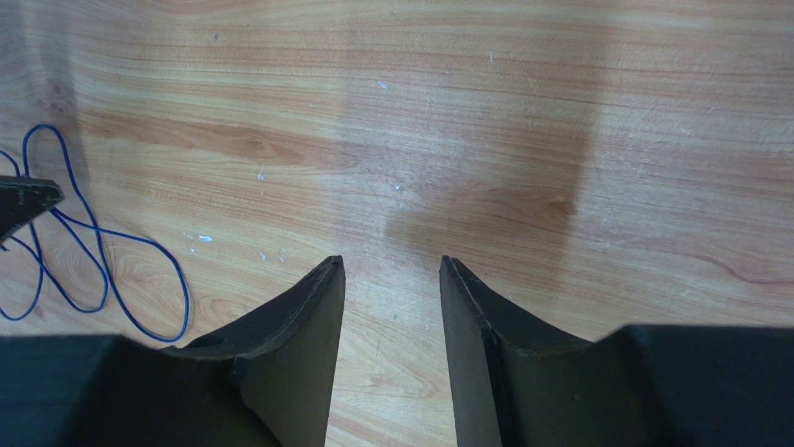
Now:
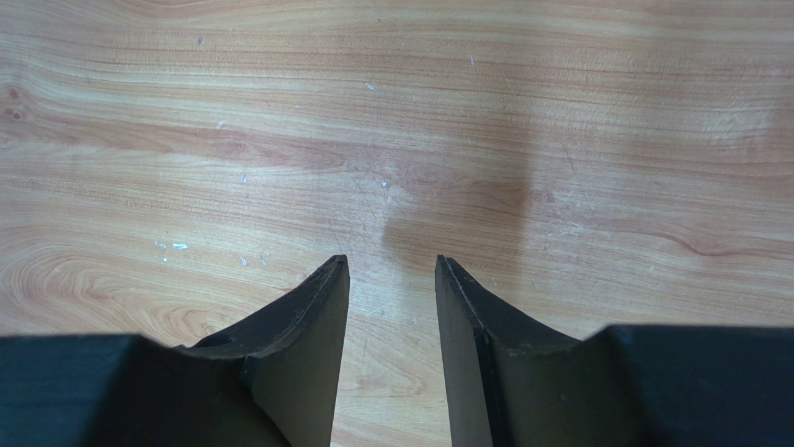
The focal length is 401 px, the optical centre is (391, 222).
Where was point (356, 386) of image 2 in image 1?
[369, 383]
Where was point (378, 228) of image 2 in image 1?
[391, 232]
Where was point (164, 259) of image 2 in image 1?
[191, 250]
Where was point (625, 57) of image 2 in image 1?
[669, 54]
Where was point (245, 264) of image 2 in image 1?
[265, 259]
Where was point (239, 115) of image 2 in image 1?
[255, 112]
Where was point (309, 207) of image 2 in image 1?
[324, 207]
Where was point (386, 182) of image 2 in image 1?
[399, 186]
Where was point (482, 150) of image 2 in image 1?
[500, 156]
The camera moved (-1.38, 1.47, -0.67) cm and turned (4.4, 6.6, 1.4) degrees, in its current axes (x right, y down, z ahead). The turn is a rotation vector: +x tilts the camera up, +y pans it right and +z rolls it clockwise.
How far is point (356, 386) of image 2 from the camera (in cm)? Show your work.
Same point in image 1: (369, 383)
Lens distortion: small
With the camera's turn undone = (369, 383) rotated by (-4.4, -6.6, -1.4) degrees = (325, 423)
Disparity in y = 423 − 386 = 37 px
Pixels from centre = 423 − 222 = 201 px
Depth = (focal length × move down − pixels from centre × move ahead) / disparity = (401 × 1.47 − 201 × (-0.67)) / 37 = (589.47 − (-134.67)) / 37 = 724.14 / 37 = 19.6 cm
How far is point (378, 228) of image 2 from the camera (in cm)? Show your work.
Same point in image 1: (391, 232)
Lens distortion: small
With the camera's turn undone = (391, 232) rotated by (-4.4, -6.6, -1.4) degrees = (345, 264)
Disparity in y = 264 − 228 = 36 px
Pixels from centre = 264 − 222 = 42 px
Depth = (focal length × move down − pixels from centre × move ahead) / disparity = (401 × 1.47 − 42 × (-0.67)) / 36 = (589.47 − (-28.14)) / 36 = 617.61 / 36 = 17.2 cm
